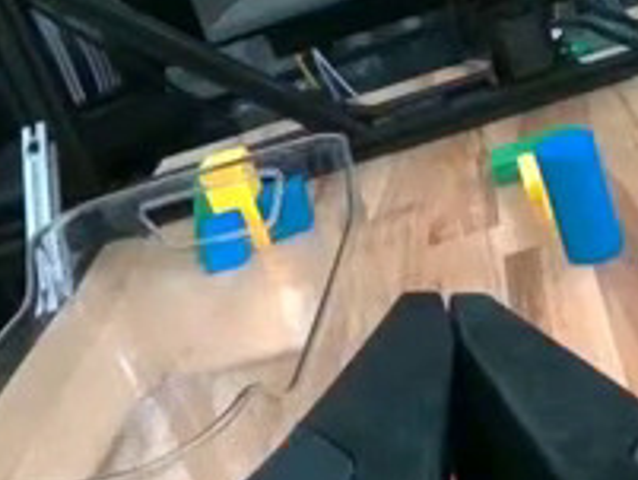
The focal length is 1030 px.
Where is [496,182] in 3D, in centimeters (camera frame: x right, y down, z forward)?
(11.3, -3.7, 65.2)

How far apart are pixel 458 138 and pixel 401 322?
0.668 m

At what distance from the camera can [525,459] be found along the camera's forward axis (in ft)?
0.245

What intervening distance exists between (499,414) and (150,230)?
758mm

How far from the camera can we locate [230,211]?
69.8cm

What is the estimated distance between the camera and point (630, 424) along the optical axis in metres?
0.075

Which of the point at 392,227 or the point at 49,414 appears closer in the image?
the point at 49,414

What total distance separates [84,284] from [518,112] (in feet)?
1.122

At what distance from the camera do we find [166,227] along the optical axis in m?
0.820

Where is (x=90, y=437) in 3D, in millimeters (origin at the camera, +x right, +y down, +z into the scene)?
(-117, 101, 548)

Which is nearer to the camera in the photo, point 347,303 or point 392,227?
point 347,303

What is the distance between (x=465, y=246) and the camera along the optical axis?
0.588 metres

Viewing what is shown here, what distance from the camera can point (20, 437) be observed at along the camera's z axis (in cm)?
57.9

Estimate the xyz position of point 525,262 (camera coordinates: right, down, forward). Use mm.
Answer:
(108, 11, 539)

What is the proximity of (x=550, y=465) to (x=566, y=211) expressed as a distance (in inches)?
17.73

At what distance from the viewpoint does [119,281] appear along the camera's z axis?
746mm

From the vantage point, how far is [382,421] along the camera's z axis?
0.251ft

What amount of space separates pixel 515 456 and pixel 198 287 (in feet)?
1.991

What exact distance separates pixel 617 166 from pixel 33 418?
36.5 cm

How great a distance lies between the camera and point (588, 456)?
7.1 cm
